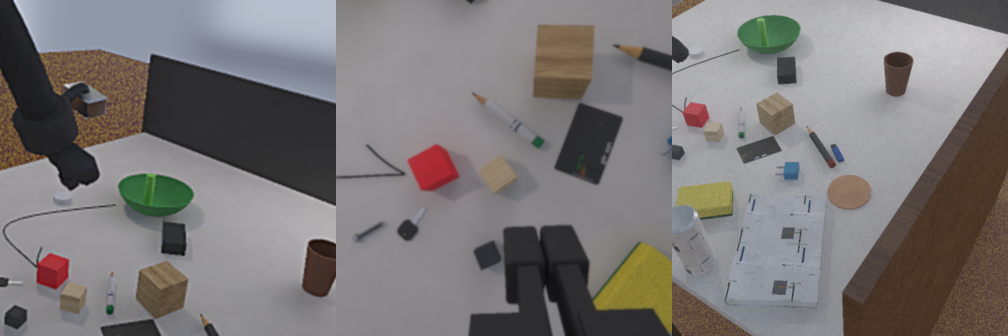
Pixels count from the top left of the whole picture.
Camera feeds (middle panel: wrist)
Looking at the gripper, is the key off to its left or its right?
left
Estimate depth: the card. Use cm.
33.0 cm
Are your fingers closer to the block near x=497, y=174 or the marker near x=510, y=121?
the block
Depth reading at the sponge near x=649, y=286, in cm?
27.7 cm
